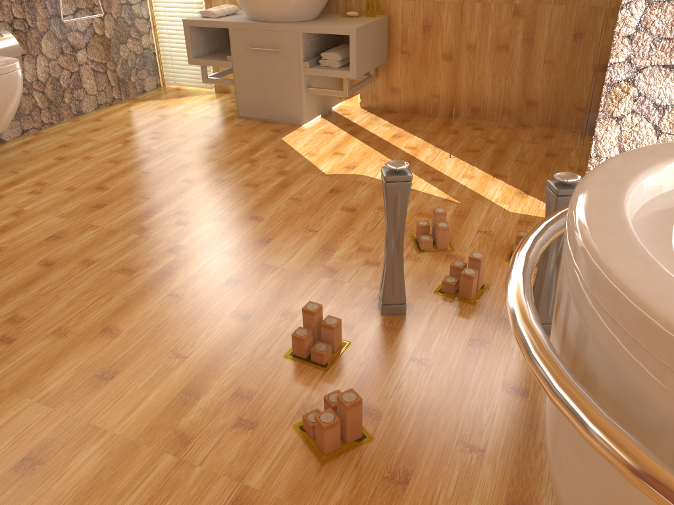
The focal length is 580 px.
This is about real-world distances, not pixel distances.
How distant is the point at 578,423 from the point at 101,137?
10.8ft

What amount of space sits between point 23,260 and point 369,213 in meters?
1.33

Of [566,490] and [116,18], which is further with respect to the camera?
[116,18]

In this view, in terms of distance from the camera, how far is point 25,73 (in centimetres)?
335

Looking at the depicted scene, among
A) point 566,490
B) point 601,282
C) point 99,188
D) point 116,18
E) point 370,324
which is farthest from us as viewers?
point 116,18

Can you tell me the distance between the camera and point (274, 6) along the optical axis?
10.7 feet

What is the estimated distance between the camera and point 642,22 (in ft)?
6.29

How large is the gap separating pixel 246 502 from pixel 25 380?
75 cm

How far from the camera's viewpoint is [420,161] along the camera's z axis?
2947 mm

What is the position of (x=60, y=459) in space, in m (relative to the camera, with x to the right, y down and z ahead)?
(-0.63, 0.47, 1.33)

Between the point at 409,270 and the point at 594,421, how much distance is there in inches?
54.7

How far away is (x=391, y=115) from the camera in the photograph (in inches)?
144

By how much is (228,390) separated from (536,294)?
90cm

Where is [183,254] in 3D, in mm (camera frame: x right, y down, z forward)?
(-568, 6, 2158)

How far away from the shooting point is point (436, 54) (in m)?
3.47

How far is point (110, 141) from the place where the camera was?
3.31 metres

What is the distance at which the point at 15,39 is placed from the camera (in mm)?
3107

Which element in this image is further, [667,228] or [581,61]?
[581,61]

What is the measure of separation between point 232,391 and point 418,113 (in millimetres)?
2617

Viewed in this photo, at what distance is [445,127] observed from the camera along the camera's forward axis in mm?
3416

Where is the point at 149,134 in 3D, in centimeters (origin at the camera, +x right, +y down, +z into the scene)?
(-109, -69, 341)

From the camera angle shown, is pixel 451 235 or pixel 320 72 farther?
pixel 320 72

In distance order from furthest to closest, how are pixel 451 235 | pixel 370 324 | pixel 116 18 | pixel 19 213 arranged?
pixel 116 18 → pixel 19 213 → pixel 451 235 → pixel 370 324
